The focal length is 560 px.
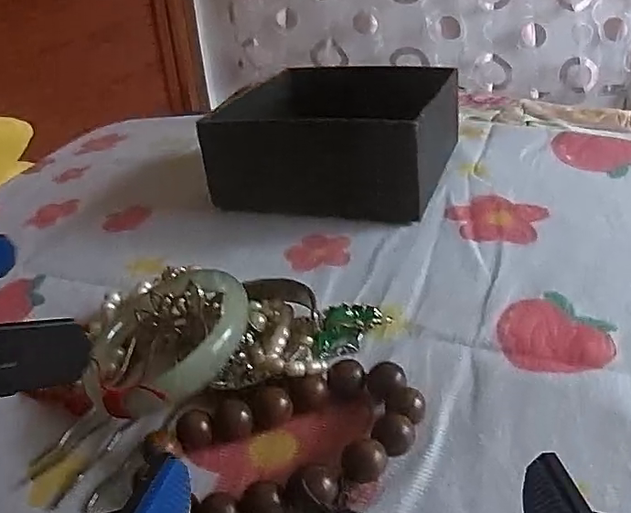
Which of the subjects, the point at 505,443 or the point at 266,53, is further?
the point at 266,53

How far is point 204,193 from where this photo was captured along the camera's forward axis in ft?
1.209

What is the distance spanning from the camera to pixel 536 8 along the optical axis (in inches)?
71.70

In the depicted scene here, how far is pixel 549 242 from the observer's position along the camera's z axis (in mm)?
268

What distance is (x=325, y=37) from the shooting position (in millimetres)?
2185

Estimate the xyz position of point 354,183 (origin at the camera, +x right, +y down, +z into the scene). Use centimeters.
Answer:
(2.0, -3.9, 29.5)

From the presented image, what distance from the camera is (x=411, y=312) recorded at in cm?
23.4

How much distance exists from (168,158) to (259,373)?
0.968ft

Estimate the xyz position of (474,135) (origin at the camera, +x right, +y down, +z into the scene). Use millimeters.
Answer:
(117, -92, 405)

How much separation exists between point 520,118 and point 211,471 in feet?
4.120

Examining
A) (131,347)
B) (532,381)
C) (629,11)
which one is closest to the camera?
(532,381)

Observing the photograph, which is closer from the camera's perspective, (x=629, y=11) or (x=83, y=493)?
(x=83, y=493)

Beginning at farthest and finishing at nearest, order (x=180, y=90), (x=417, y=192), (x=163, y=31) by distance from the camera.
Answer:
(x=180, y=90), (x=163, y=31), (x=417, y=192)

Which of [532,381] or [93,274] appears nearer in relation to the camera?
[532,381]

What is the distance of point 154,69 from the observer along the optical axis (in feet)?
4.438

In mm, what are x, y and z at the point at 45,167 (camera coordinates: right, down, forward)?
(-258, -90, 492)

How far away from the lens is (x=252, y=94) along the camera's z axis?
36.6 cm

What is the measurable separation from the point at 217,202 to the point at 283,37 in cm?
210.1

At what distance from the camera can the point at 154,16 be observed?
1.314 meters

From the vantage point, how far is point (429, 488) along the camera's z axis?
15.7cm

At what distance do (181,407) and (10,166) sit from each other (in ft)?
2.288

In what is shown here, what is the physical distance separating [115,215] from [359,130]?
179 millimetres

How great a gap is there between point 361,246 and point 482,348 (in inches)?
3.76
